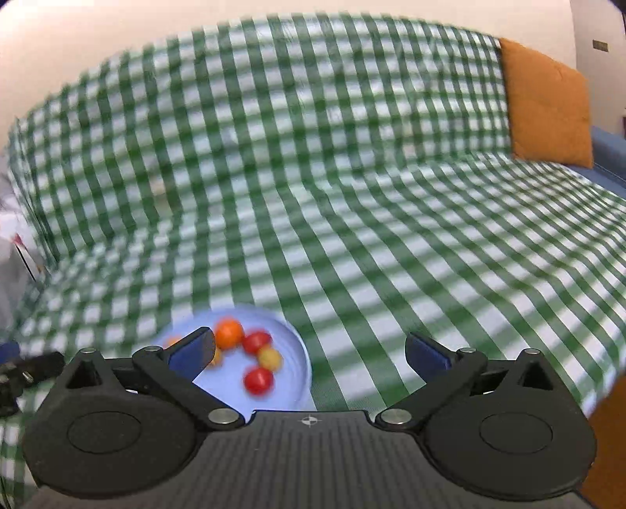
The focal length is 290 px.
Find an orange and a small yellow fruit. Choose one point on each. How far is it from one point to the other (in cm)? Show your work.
Orange: at (229, 334), depth ≈ 31.0 cm
Small yellow fruit: at (268, 358), depth ≈ 29.0 cm
Offset in the image plane ≈ 5.0 cm
Depth offset = 31.0 − 29.0 = 2.0 cm
Total distance = √(offset in the image plane² + depth offset²) = √(5.0² + 2.0²) = 5.4 cm
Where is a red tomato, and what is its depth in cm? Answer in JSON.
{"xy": [259, 379], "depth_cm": 26.6}
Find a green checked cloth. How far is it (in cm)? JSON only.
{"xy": [324, 172], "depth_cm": 66.8}
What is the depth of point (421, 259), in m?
0.417
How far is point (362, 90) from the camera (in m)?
0.604
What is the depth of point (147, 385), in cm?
7.1
